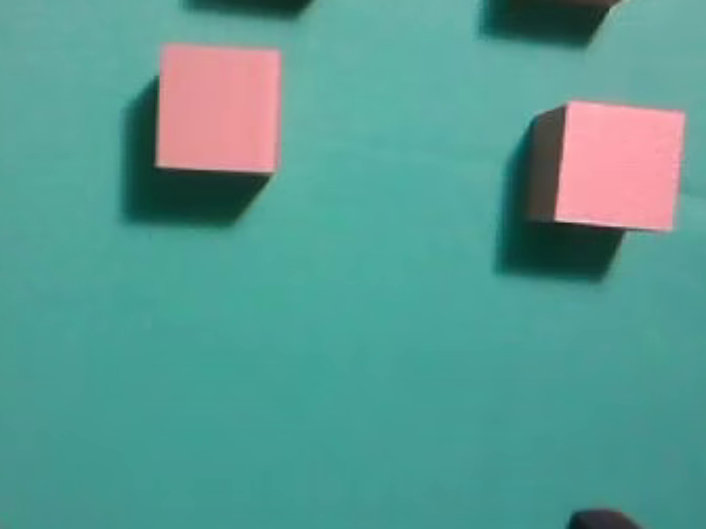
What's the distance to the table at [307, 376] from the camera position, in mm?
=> 284 millimetres
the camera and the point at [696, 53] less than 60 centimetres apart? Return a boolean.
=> true
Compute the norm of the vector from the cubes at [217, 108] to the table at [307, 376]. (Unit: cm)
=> 8.0 centimetres
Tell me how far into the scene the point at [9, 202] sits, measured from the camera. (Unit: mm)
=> 273 millimetres
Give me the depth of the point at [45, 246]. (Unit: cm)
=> 27.5 centimetres
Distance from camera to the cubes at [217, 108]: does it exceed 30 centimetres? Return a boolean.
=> false
